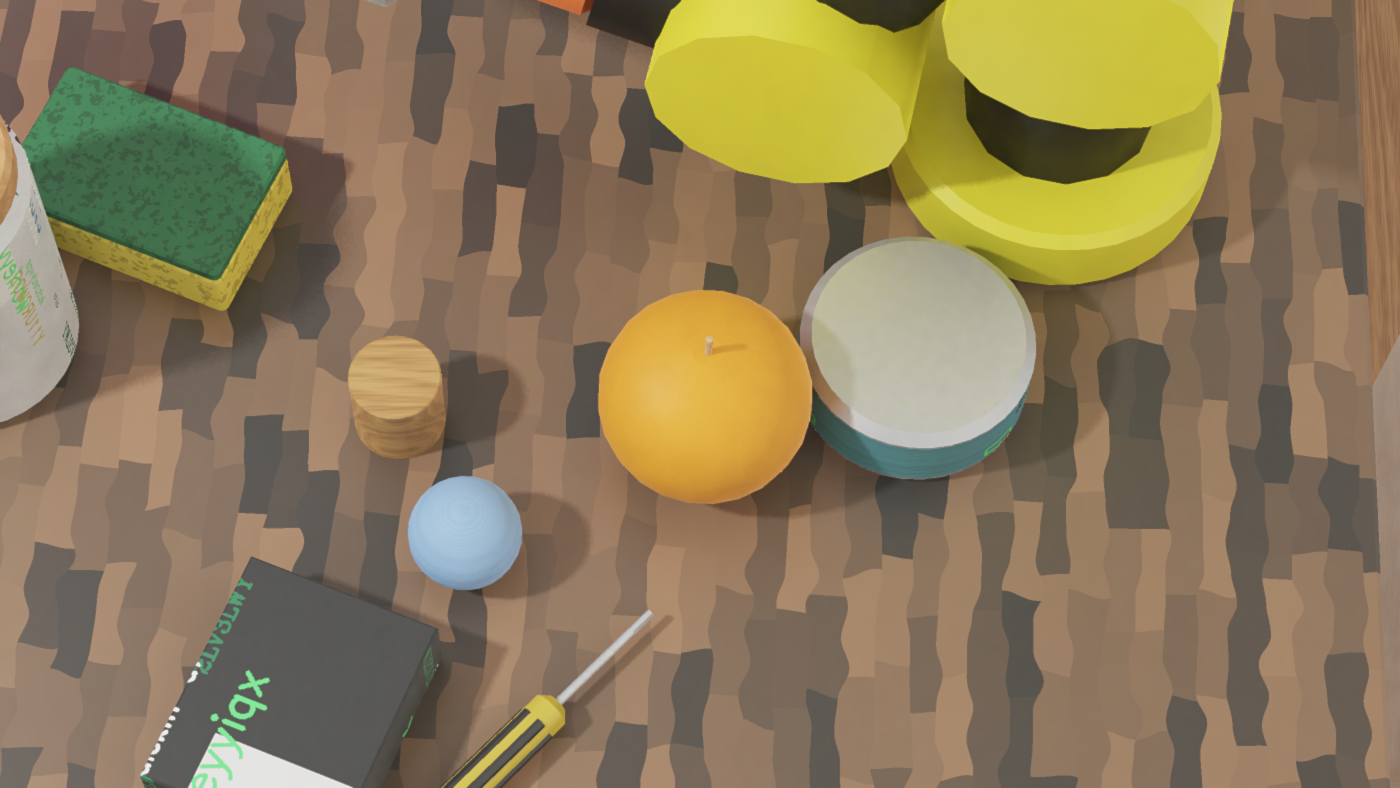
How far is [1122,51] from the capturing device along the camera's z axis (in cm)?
99.7

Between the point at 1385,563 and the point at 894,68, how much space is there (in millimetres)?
722

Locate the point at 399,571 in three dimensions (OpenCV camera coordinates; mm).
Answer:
(-107, 63, 1072)

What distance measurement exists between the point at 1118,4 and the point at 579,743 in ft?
1.022

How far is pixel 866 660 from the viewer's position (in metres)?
1.063

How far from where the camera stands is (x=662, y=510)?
3.561 ft

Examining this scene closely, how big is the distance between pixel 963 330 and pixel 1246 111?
0.551 ft

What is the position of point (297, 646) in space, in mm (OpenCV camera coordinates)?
(-137, 86, 1028)

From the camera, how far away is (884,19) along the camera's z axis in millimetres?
1026

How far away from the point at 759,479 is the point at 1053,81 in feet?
0.559

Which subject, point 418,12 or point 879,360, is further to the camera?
point 418,12

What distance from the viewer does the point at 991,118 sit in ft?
3.594

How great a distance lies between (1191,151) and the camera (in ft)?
3.664

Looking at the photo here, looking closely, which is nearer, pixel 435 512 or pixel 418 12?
pixel 435 512

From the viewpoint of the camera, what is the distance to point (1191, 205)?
1.123 m

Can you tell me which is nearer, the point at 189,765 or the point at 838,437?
the point at 189,765

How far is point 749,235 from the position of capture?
113.6cm
